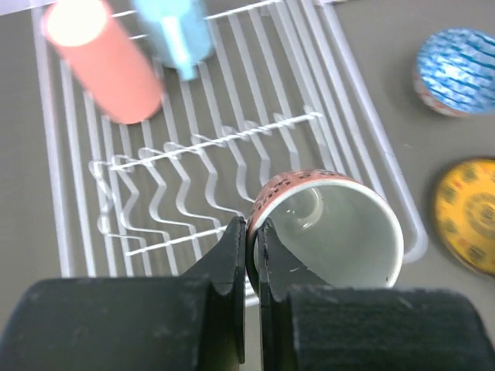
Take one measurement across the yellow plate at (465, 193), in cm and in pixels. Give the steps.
Actual span ≈ 12.6 cm
Edge pixels: (464, 162), (464, 263)
Span in the image = 263 - 162 = 101 px
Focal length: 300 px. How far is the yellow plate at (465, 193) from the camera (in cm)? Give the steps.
Distance = focal length × actual span / span in the image = 300 × 12.6 / 101 = 37.4 cm
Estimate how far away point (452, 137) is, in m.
0.40
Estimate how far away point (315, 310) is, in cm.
3.2
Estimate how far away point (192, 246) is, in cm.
36.6
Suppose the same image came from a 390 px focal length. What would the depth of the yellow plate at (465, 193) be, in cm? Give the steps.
Distance = focal length × actual span / span in the image = 390 × 12.6 / 101 = 48.7 cm
